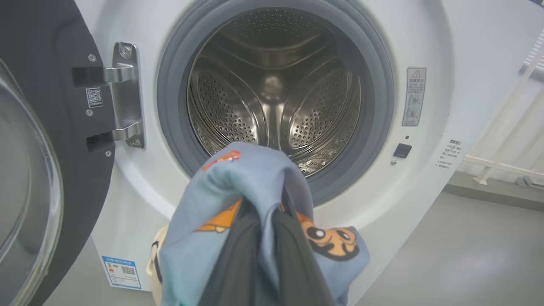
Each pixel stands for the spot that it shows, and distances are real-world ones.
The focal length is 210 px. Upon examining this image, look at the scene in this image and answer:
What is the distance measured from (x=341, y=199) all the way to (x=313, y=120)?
29.1 cm

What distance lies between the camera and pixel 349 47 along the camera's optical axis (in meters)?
0.27

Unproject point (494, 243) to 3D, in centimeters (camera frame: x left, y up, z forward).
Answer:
(-100.2, -42.8, 89.7)

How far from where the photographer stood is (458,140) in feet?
1.00

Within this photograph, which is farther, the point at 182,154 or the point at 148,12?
the point at 182,154

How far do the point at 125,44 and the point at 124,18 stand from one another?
0.03 metres

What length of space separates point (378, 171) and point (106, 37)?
399 mm

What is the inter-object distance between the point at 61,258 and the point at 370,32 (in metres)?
0.43

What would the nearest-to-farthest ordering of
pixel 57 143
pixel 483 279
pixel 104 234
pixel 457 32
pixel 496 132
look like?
pixel 57 143 < pixel 457 32 < pixel 104 234 < pixel 483 279 < pixel 496 132

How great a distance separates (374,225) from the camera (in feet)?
1.23

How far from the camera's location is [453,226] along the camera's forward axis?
3.142ft

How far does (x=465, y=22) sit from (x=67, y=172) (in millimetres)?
466

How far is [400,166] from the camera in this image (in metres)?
0.34

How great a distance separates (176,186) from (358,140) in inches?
11.56

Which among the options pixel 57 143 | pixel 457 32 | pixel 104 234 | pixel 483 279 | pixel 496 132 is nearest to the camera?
pixel 57 143

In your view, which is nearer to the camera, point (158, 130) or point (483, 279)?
point (158, 130)

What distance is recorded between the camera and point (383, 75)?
0.27m

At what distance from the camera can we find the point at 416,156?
32.4cm

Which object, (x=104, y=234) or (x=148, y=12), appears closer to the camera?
(x=148, y=12)

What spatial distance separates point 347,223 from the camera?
1.236 feet

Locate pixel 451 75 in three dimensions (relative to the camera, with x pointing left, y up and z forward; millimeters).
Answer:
(-233, 95, 267)

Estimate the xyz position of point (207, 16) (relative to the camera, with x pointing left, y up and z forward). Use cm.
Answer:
(6.9, 14.4, 22.7)

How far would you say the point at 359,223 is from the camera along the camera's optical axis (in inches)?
14.64
